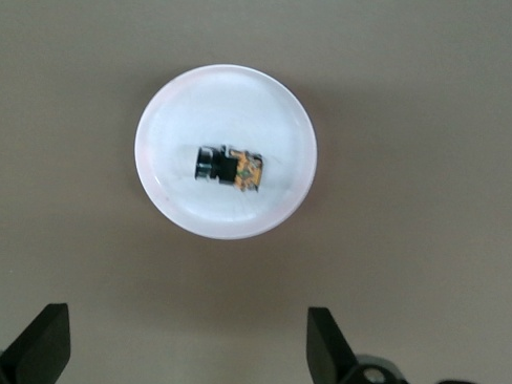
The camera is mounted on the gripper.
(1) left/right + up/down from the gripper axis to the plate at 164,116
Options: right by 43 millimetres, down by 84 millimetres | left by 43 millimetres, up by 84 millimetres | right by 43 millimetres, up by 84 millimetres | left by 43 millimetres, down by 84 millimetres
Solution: left by 43 millimetres, up by 84 millimetres
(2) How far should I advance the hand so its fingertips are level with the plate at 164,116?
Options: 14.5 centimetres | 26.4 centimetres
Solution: 26.4 centimetres
